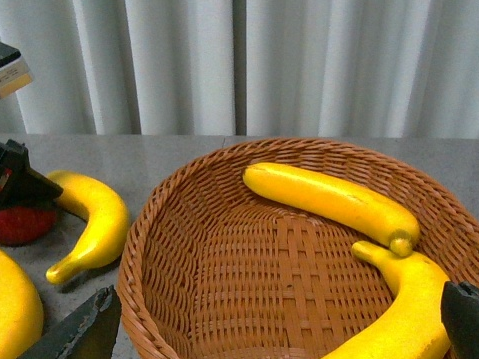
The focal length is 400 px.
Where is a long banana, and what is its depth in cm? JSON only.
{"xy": [350, 204], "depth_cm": 35.9}
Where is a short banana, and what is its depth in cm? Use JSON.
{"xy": [8, 327], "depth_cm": 25.1}
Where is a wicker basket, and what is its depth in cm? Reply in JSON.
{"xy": [241, 285], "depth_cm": 32.1}
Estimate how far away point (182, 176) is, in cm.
37.0
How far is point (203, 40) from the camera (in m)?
0.574
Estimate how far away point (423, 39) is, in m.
0.556
